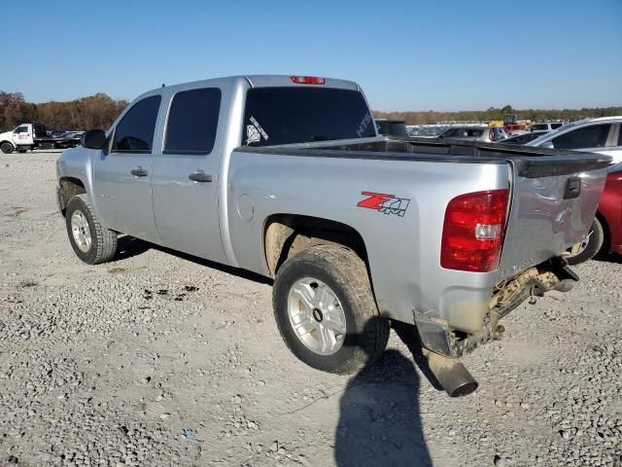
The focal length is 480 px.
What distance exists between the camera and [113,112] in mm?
68875

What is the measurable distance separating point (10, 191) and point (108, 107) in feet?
208

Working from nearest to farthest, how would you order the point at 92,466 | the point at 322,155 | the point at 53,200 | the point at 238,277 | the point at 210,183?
1. the point at 92,466
2. the point at 322,155
3. the point at 210,183
4. the point at 238,277
5. the point at 53,200

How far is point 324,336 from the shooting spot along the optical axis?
3295 mm

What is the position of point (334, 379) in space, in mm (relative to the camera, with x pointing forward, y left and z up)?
(3246, -161, -986)

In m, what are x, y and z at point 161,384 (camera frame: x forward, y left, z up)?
(3.23, 1.00, -1.02)

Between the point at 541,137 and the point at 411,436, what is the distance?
26.9 ft

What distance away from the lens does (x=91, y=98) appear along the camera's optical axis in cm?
7281

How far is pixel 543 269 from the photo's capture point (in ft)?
11.4

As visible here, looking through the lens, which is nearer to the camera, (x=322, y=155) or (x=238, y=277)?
(x=322, y=155)

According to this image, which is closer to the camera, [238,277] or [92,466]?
[92,466]

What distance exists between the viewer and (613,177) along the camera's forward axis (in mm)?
5129

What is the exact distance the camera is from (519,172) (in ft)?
8.00

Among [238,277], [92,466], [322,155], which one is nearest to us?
[92,466]

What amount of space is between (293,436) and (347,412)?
38 centimetres

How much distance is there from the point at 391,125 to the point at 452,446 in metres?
5.45

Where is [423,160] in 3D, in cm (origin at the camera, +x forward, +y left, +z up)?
(259, -60, 39)

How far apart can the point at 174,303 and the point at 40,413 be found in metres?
1.80

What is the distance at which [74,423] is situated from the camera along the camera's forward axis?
281 centimetres

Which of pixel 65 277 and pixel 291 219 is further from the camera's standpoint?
pixel 65 277

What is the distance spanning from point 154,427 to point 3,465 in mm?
747

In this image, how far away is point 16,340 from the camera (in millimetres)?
3898

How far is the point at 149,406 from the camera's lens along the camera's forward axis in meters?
2.99
